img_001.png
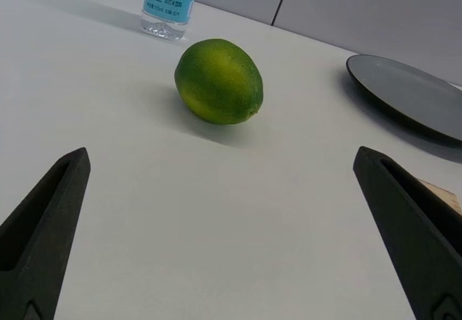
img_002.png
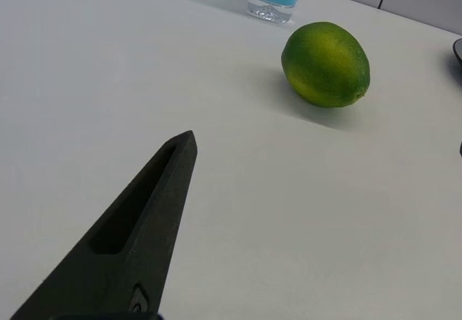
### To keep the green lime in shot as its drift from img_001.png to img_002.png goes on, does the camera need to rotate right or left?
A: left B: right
B

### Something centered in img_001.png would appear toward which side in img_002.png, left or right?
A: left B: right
B

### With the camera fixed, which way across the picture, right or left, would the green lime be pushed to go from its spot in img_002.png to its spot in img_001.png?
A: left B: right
A

